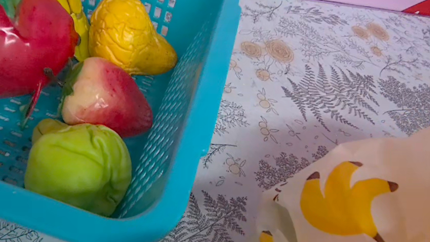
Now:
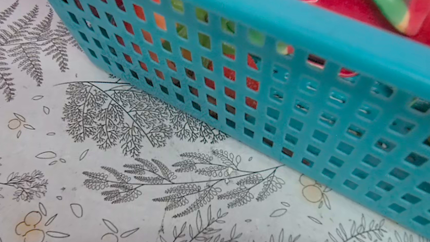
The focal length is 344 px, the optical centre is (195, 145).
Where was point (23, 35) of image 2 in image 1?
out of view
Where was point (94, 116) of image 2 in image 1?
out of view
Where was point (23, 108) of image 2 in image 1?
out of view
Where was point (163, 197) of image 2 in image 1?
out of view
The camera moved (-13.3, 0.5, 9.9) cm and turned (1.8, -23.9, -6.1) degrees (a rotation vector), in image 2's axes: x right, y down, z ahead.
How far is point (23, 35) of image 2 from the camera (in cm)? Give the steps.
In image 1: out of view, so can't triangulate
Depth by eye ≈ 24.9 cm
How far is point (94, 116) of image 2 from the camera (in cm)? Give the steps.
In image 1: out of view, so can't triangulate
Depth by eye ≈ 20.9 cm
